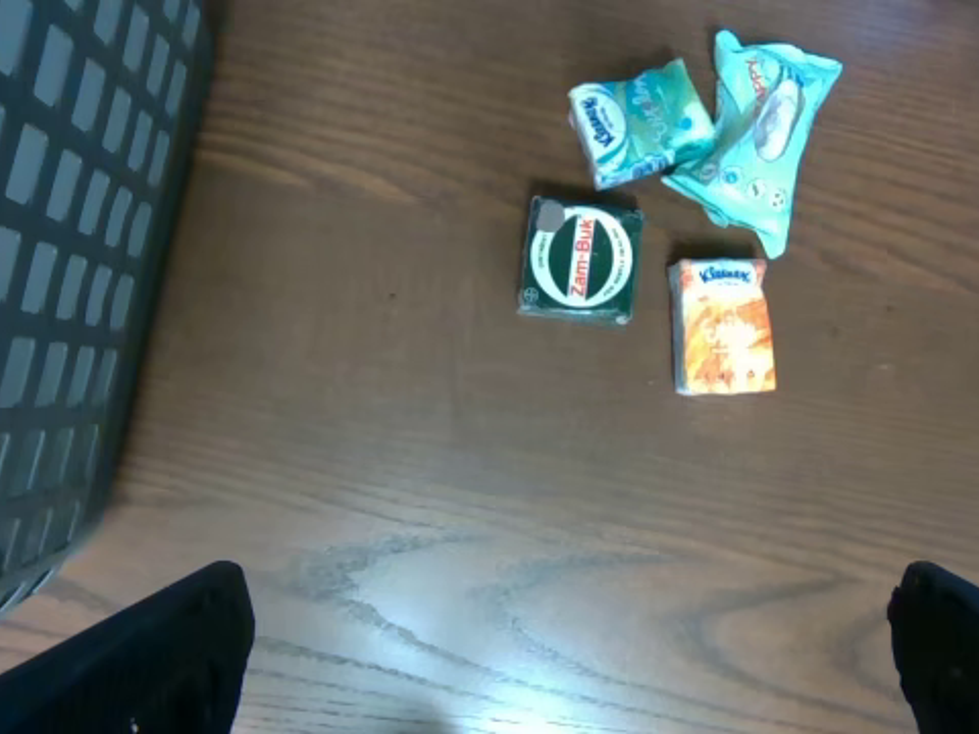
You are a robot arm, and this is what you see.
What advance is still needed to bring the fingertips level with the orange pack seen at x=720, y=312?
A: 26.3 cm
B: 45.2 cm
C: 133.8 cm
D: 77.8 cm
A
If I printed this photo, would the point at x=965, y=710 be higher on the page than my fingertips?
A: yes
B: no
B
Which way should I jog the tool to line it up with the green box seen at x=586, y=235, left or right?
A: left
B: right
B
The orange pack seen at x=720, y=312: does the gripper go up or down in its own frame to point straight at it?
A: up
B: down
B
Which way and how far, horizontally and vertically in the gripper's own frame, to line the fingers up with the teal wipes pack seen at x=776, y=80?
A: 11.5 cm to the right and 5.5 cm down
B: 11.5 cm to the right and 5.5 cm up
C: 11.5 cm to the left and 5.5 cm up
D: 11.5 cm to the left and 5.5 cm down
B
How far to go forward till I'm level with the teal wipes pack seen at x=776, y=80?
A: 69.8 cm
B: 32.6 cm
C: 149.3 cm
B
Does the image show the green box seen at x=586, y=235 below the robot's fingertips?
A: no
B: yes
A
